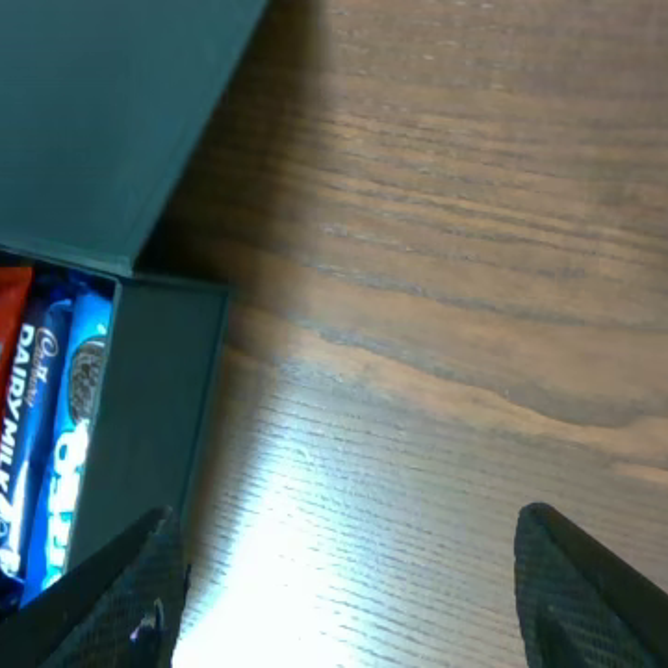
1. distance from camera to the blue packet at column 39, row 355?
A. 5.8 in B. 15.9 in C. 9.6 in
C
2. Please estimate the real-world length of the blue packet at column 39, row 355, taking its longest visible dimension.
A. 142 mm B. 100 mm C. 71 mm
A
